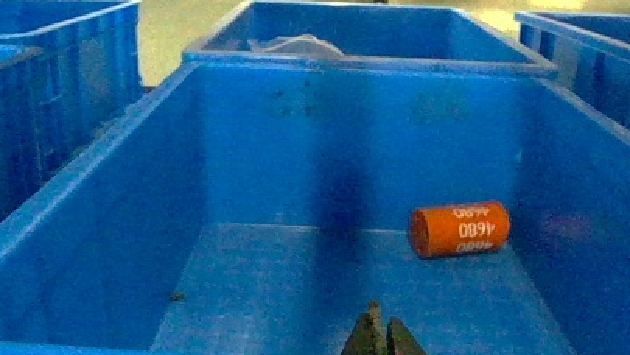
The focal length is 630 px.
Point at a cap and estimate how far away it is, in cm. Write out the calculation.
Location: (459, 226)
Endpoints: (409, 234), (510, 225)
Apparent size = √((510 − 409)² + (234 − 225)²) = 101 px
Physical size ≈ 8.9 cm
Distance from the camera = focal length × physical size / apparent size = 630 × 8.9 / 101 = 55.5 cm
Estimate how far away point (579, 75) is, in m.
0.761
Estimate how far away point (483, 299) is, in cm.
49.9
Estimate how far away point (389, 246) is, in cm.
56.8
